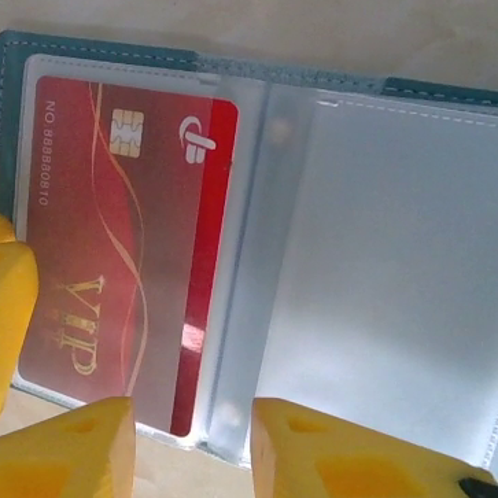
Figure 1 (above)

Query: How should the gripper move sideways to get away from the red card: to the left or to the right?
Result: right
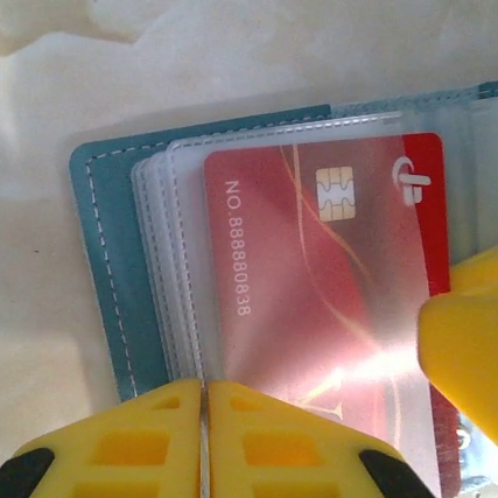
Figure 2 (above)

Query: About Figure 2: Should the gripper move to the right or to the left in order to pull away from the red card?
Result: left
